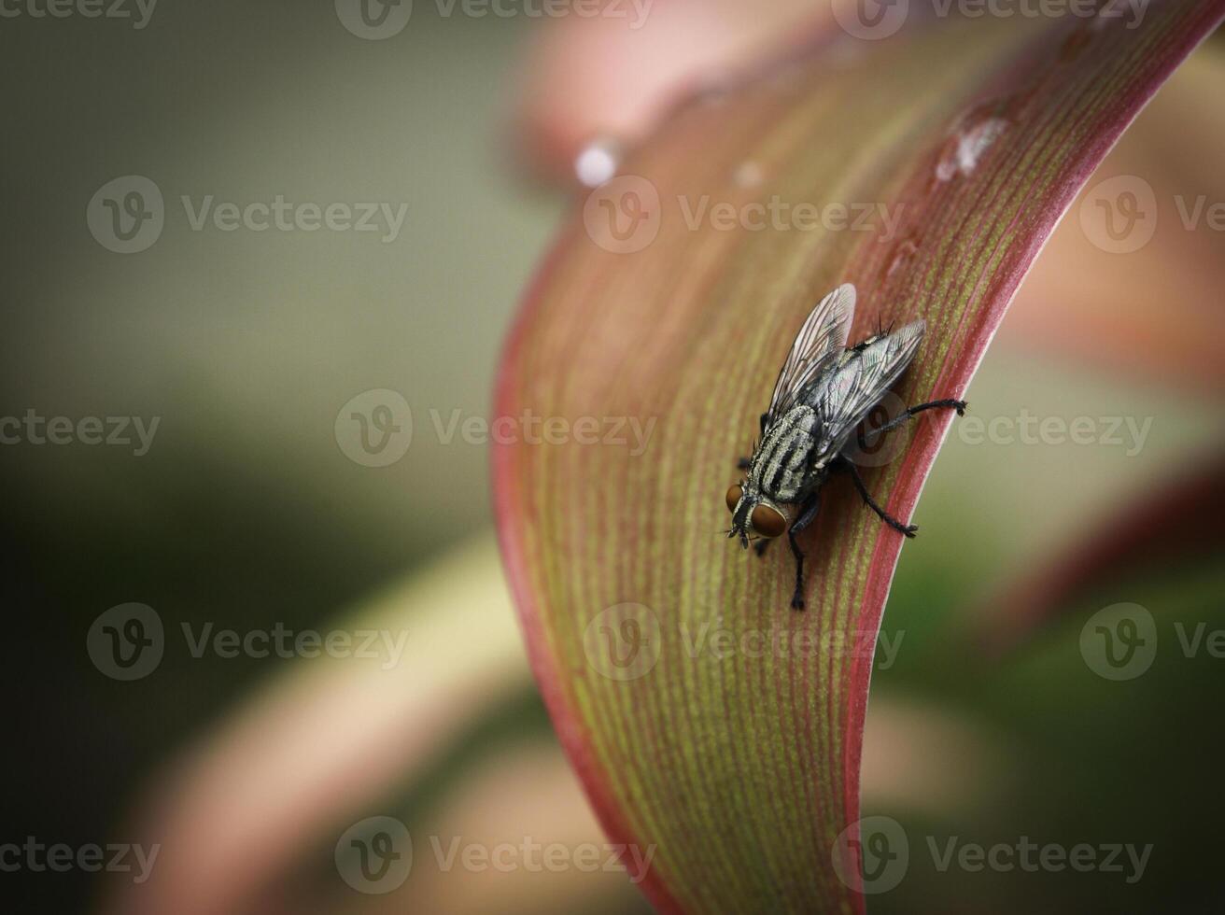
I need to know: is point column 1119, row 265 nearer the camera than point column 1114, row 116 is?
No
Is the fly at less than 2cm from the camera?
No
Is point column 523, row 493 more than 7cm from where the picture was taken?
No
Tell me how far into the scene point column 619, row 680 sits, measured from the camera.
Roughly 4.5cm.
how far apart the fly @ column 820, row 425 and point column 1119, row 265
Somewhere around 2.0cm.
